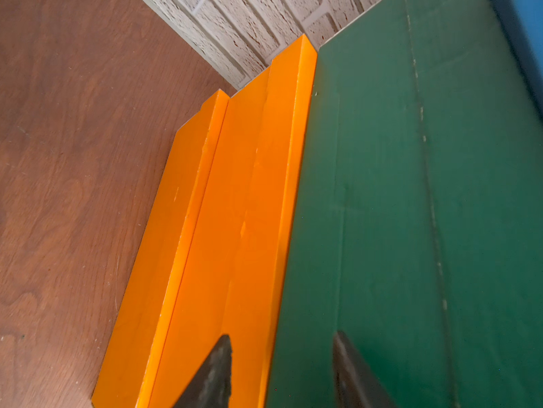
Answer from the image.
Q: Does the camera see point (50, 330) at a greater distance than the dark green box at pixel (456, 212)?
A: yes
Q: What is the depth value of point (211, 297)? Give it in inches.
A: 7 inches
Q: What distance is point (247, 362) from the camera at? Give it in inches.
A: 5 inches
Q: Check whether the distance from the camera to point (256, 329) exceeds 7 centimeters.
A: yes
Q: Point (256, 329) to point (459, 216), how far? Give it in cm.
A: 11 centimeters
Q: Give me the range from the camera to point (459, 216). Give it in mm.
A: 80 millimeters
